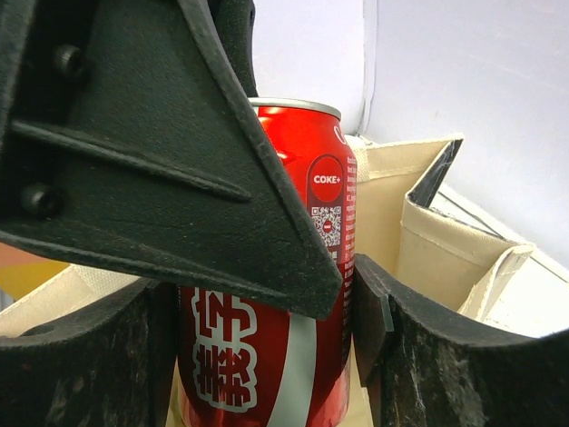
Please tell me the depth of the surface at (74, 108) as seen from the camera.
A. 5.8 in B. 2.9 in C. 11.8 in
B
Please tell me the depth of the surface at (496, 280) as seen from the camera.
A. 8.0 in B. 4.8 in
A
Please tell me the depth of the bag located at (437, 243) as seen from the camera.
A. 15.2 in B. 9.5 in C. 24.3 in D. 5.9 in
B
Please tell me the depth of the surface at (337, 343) as seen from the camera.
A. 4.5 in B. 2.5 in
A
